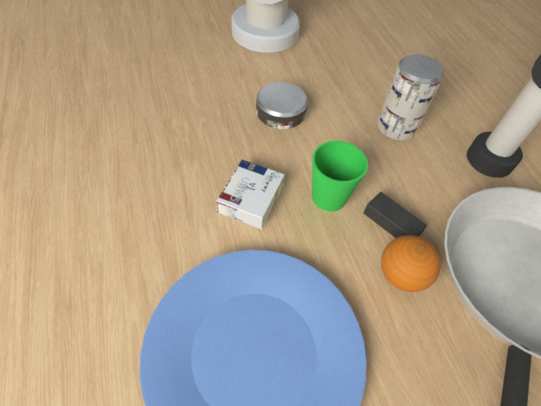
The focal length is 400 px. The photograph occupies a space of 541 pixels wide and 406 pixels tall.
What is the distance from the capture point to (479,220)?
22.16 inches

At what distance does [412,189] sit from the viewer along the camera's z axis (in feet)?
1.959

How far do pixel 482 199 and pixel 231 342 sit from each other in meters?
0.387

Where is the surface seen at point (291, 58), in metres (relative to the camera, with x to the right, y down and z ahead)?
(0.040, -0.279, 0.768)

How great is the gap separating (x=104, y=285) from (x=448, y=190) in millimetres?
498

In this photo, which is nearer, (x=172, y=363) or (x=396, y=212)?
(x=172, y=363)

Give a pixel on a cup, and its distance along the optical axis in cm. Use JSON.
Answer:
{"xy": [337, 168], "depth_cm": 56.6}

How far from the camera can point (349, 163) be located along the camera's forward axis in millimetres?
551

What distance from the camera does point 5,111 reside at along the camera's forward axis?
64.1 cm

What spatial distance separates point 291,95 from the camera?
2.138 ft

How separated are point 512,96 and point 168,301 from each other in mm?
706

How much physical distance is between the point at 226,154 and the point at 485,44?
2.030 feet

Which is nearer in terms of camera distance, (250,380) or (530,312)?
(250,380)

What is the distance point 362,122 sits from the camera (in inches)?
26.63

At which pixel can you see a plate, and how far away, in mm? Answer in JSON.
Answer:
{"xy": [253, 337], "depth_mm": 453}

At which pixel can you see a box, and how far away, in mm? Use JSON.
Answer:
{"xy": [393, 217], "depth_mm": 536}

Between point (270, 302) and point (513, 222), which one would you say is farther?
point (513, 222)

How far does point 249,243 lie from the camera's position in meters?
0.528

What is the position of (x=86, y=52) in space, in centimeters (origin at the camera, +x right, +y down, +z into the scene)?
(-34.3, -28.1, 74.2)

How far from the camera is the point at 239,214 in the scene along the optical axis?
0.534 meters
